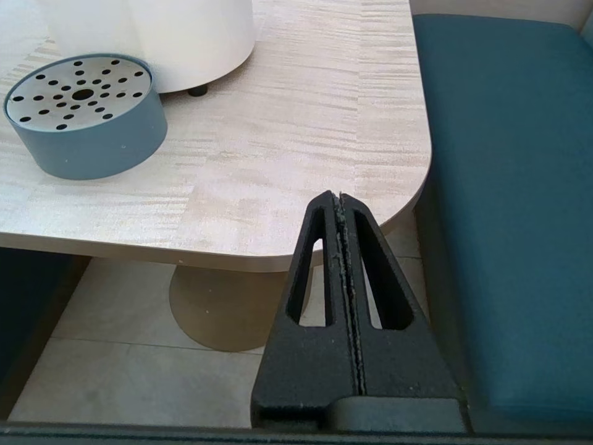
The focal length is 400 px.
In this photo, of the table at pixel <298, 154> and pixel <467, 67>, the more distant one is pixel <467, 67>.
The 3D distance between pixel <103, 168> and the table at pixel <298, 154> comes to 16.5cm.
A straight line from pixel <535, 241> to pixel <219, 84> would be 58.5cm long.
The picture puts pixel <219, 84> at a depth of 42.9cm.
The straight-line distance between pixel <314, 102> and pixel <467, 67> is 82.4cm.
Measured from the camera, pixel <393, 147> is 35.5cm away.
